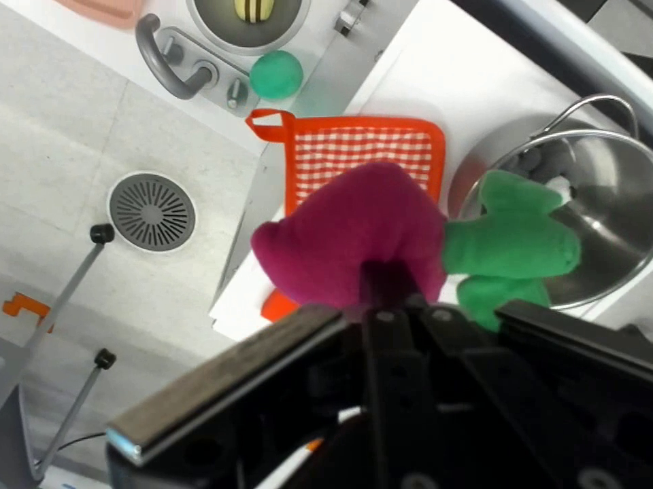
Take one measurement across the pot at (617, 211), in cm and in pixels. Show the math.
Physical size ≈ 12.8 cm
Edges: (516, 120), (615, 288)
Apparent size = √((615 - 516)² + (288 - 120)²) = 195 px
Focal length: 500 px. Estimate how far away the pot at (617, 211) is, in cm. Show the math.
Depth = focal length · physical size / apparent size = 500 · 12.8 / 195 = 32.8 cm
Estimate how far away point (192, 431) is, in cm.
8.7
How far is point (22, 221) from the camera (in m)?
1.415
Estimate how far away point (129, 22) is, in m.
0.650
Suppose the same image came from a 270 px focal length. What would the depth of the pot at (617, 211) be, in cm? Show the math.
Depth = focal length · physical size / apparent size = 270 · 12.8 / 195 = 17.7 cm
